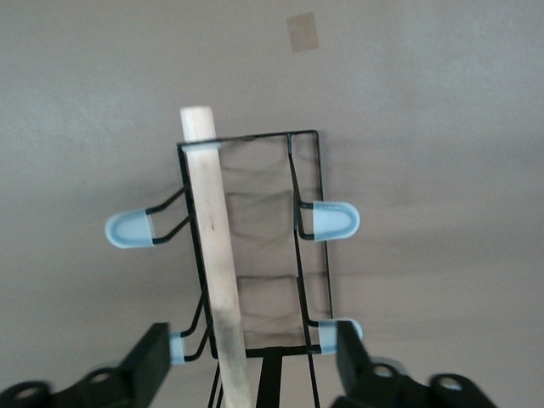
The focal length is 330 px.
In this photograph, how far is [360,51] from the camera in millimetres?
288

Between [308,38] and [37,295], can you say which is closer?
[308,38]

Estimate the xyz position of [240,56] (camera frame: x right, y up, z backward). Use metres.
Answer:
(-0.030, 0.136, -0.294)

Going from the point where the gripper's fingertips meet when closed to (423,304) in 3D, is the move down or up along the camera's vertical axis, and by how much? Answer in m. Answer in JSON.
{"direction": "down", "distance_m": 0.038}

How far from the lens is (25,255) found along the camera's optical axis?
1.146ft

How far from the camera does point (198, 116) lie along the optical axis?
136 millimetres

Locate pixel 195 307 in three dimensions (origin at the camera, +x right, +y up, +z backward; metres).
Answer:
(-0.085, -0.107, -0.352)

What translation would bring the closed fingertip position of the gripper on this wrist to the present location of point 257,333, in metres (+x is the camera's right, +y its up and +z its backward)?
(-0.008, -0.074, -0.190)

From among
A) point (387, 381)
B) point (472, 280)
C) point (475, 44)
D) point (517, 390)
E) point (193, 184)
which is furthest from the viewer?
point (517, 390)

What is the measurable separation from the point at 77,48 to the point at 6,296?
0.278m

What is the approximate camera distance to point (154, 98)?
30.6cm

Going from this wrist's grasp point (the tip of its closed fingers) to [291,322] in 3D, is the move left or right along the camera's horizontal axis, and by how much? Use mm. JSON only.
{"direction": "right", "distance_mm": 29}

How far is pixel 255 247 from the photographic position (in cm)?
33.3

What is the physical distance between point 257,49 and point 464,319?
1.102 ft

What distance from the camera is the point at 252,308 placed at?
34.9 cm

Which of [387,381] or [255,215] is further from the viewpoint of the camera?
[255,215]

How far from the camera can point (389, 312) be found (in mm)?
341

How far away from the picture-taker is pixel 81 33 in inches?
11.69

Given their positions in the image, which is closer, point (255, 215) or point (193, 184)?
point (193, 184)

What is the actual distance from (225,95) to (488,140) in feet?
0.802

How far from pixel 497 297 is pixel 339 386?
191 mm

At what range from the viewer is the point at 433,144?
0.303 m

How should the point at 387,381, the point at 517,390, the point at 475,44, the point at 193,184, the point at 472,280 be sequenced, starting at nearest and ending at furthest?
the point at 387,381 < the point at 193,184 < the point at 475,44 < the point at 472,280 < the point at 517,390

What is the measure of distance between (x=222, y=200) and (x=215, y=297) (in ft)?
0.153

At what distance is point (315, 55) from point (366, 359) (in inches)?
10.09

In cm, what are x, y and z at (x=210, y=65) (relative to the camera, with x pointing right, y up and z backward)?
(-5.8, 12.8, -29.7)

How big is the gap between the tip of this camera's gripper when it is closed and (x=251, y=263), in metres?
0.174
